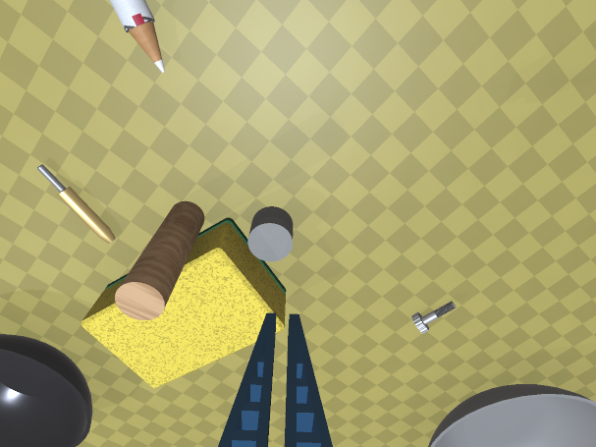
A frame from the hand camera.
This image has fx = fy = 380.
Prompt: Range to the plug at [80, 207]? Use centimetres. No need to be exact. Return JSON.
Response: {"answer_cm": 23}

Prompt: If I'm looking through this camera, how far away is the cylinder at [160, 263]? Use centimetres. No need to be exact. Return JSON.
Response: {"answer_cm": 18}

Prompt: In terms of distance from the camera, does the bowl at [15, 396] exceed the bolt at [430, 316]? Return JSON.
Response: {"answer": true}

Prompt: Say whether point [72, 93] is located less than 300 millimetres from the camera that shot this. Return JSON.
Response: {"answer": true}

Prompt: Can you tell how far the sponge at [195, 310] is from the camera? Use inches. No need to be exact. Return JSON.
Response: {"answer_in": 9}

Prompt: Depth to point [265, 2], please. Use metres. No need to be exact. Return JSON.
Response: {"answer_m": 0.19}

